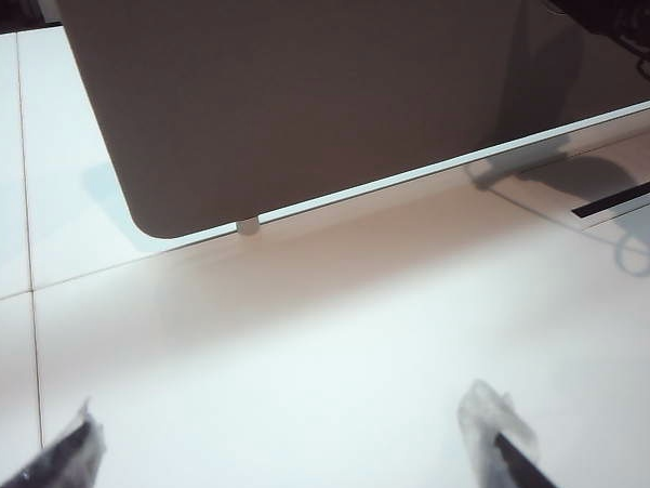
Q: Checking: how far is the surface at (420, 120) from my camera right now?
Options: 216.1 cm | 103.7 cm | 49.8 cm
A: 49.8 cm
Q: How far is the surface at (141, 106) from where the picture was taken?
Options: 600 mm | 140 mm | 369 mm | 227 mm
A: 369 mm
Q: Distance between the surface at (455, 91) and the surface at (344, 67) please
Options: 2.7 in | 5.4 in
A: 5.4 in
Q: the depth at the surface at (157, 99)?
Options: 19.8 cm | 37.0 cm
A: 37.0 cm
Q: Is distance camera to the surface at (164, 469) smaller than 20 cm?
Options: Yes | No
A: No
